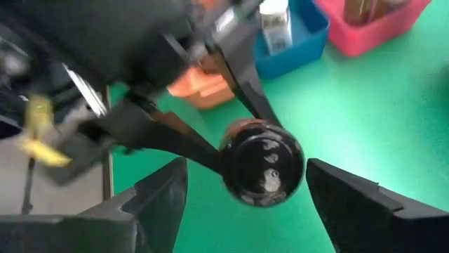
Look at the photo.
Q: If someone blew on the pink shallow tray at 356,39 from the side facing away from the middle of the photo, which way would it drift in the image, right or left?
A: left
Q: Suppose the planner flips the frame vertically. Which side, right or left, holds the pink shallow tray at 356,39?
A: right
